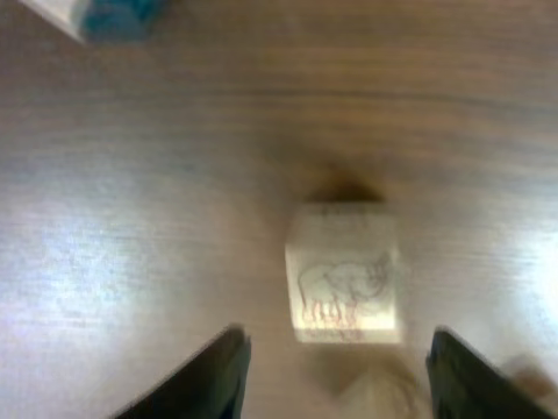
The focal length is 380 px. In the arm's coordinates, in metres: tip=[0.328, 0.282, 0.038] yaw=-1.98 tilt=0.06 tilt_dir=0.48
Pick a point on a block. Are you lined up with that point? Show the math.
Block: at (343, 260)
Where the gripper would land: (338, 306)
Error right in the picture: about 0.001 m
Error up in the picture: about 0.013 m
Picture right, in the arm's axes = (cos(yaw), sin(yaw)) = (cos(-1.98), sin(-1.98)) = (-0.398, -0.917)
Picture up, in the arm's axes = (-sin(yaw), cos(yaw)) = (0.917, -0.398)
Move = error right * picture right + error up * picture up = 0.001 * (-0.398, -0.917) + 0.013 * (0.917, -0.398) = (0.012, -0.006) m
Target = tip + move = (0.328, 0.282) + (0.012, -0.006) = (0.340, 0.276) m
Distance to move = sqrt(0.012^2 + (-0.006)^2) = 0.013 m
Lined up (within 0.02 m)? 0.013 < 0.02, so yes
